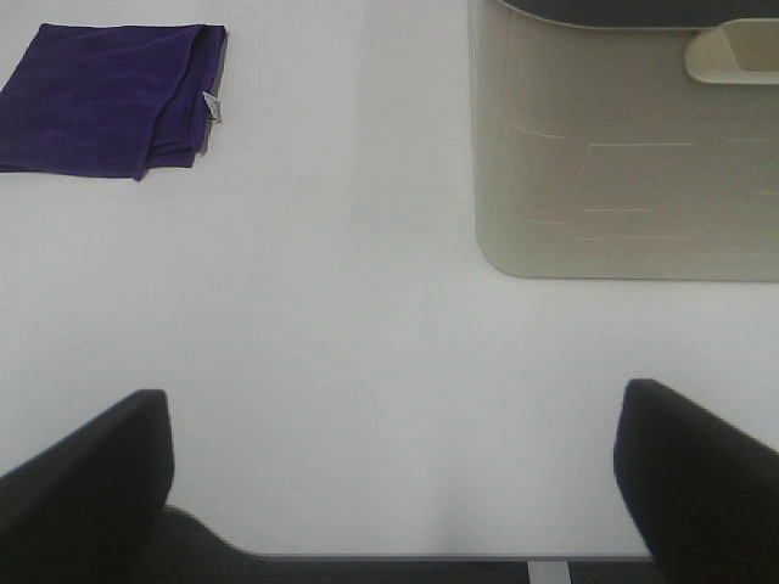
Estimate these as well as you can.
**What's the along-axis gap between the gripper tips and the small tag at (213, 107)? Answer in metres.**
0.395 m

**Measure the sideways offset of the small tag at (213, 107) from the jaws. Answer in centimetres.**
Left: 13.0 cm

